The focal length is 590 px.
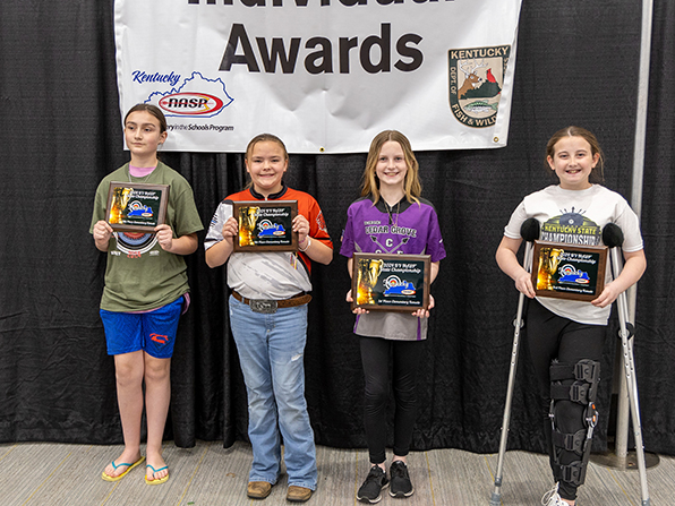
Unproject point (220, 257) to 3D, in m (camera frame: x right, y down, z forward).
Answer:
(-0.51, 0.02, 2.59)

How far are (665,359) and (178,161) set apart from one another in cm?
265

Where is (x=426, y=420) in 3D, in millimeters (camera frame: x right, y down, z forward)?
(464, 872, 3082)

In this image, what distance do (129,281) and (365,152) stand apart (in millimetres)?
1261

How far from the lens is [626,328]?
2.35m

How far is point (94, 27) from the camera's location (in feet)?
9.67

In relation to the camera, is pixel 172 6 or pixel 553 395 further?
pixel 172 6

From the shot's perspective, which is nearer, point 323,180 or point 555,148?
point 555,148

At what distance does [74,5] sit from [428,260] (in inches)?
85.2

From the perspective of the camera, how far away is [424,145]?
2.85 metres

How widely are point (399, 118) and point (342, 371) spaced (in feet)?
4.32

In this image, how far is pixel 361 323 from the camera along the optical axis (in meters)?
2.52

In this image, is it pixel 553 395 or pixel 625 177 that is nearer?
pixel 553 395

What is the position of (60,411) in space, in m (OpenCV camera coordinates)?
(-1.48, 0.85, 3.23)

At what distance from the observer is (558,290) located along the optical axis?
223 centimetres

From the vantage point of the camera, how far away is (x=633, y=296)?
8.98ft

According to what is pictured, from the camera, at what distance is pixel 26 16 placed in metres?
2.98

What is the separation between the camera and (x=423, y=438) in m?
3.08

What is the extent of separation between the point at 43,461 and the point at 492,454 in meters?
2.27

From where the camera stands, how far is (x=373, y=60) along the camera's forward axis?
2.83 metres

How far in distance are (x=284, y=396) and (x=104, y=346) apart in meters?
1.14
